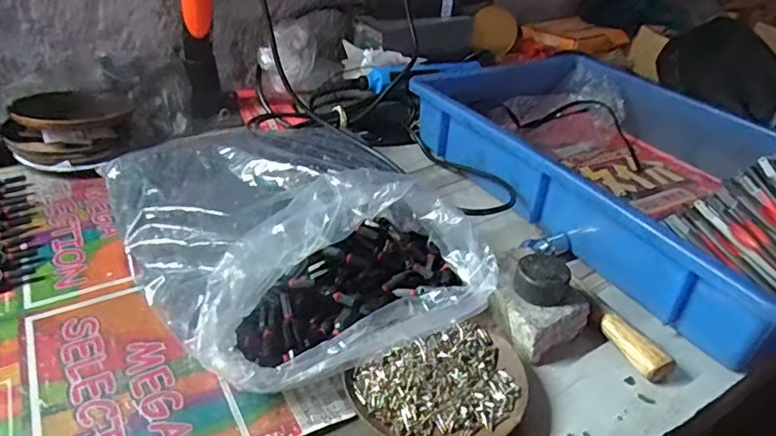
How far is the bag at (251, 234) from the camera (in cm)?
44.8
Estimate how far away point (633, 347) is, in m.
0.383
